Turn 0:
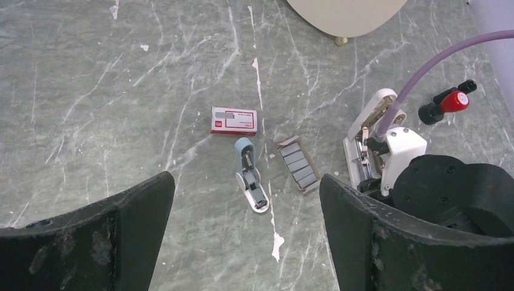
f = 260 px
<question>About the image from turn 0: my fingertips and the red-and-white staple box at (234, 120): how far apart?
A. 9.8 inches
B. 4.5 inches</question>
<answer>A.</answer>
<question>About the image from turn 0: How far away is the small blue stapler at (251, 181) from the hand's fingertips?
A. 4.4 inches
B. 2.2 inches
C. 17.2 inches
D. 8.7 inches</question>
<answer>D.</answer>
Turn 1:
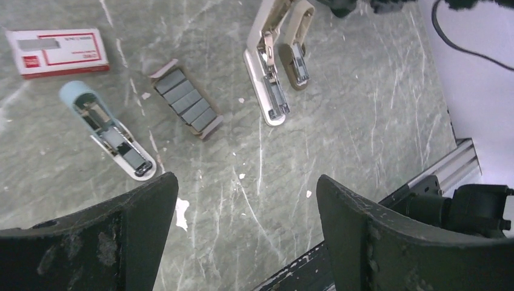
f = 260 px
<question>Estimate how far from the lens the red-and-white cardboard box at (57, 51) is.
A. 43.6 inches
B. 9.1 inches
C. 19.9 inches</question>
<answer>B.</answer>
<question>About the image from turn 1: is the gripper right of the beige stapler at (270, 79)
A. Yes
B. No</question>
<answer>B.</answer>
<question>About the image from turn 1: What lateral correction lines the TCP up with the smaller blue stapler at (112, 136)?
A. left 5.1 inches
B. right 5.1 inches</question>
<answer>A.</answer>
